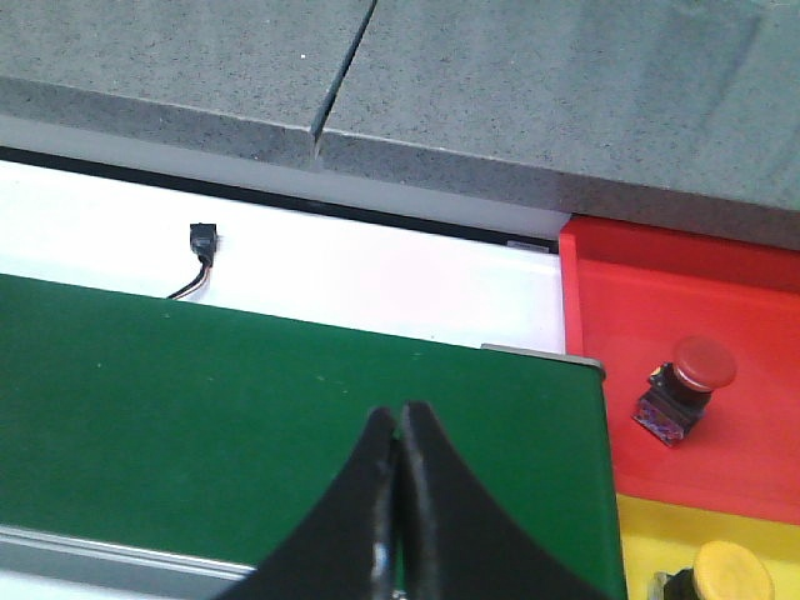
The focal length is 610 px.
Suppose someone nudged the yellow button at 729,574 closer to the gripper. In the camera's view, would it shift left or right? left
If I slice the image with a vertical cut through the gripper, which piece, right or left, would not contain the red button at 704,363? left
